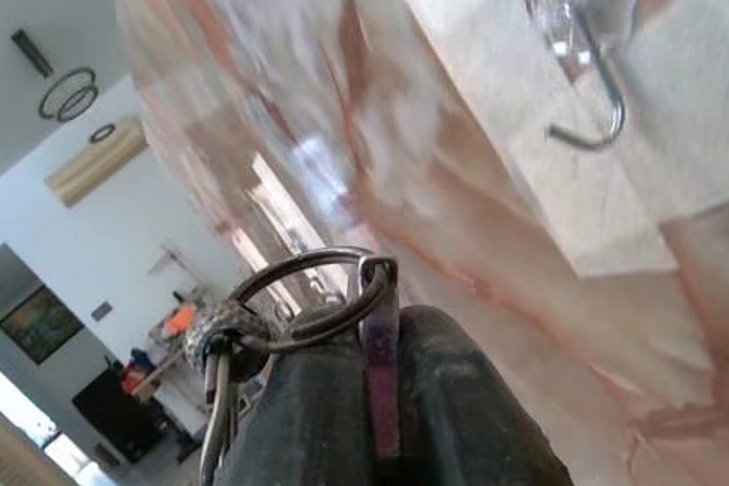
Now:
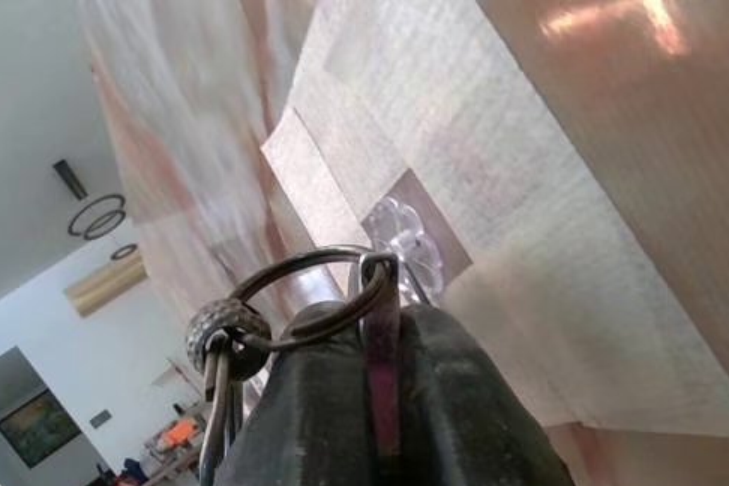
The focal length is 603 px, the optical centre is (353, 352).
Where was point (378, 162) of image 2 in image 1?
out of view
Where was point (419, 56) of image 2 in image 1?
out of view
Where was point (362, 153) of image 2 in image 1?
out of view
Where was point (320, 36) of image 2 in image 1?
out of view
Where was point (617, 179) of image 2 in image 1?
out of view
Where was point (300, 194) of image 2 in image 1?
out of view
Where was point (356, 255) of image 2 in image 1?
on the gripper
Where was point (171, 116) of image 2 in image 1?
out of view
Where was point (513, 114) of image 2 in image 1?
out of view
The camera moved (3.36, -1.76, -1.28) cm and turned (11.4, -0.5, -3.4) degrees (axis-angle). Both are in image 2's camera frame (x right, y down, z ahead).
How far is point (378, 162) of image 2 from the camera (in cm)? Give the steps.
Match in image 1: out of view, so can't triangulate
Estimated depth ≈ 10.9 cm
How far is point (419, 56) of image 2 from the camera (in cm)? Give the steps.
Match in image 1: out of view, so can't triangulate
Estimated depth ≈ 8.7 cm
